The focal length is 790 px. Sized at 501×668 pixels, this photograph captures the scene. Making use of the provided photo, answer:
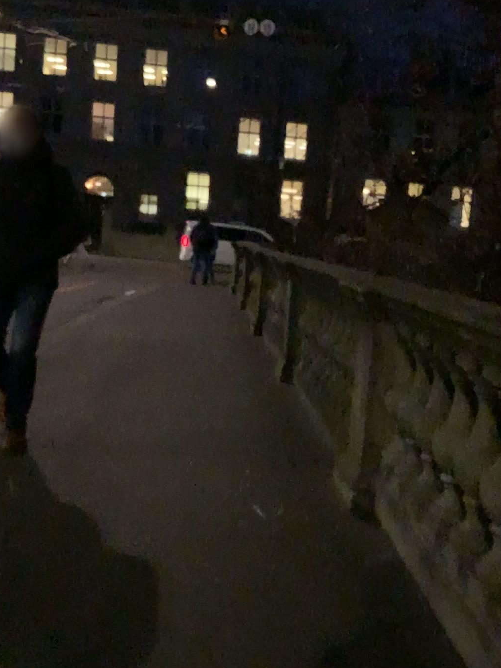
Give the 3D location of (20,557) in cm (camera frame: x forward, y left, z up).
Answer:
(304, 87, -84)

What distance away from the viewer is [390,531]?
3.23 m

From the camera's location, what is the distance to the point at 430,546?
9.65 ft

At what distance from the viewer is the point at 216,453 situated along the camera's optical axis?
453cm

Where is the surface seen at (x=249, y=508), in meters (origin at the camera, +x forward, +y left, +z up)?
(3.65, 0.00, -0.81)

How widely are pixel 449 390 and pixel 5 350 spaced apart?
250 cm

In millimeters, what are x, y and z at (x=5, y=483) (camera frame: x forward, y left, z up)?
(3851, 1171, -715)

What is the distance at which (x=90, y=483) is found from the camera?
3.92 metres

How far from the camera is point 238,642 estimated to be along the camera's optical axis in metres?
2.47

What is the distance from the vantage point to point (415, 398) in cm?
341

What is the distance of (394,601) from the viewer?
2.79 meters

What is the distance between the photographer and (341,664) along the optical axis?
2.36 meters

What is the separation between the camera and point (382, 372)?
12.6 ft
